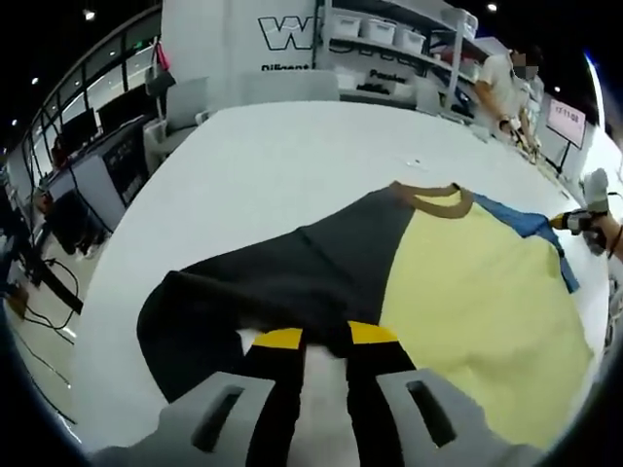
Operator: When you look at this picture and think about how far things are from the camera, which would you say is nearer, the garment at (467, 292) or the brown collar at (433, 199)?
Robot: The nearer one is the garment.
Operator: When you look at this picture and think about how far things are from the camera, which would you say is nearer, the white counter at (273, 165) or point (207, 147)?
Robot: The nearer one is the white counter at (273, 165).
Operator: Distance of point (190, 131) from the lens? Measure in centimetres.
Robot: Its depth is about 144.0 centimetres.
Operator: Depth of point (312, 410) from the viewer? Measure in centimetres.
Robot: It's about 9.0 centimetres away.
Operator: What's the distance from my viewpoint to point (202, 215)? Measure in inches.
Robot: I'd estimate 8.2 inches.
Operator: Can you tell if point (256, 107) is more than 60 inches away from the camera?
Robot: No
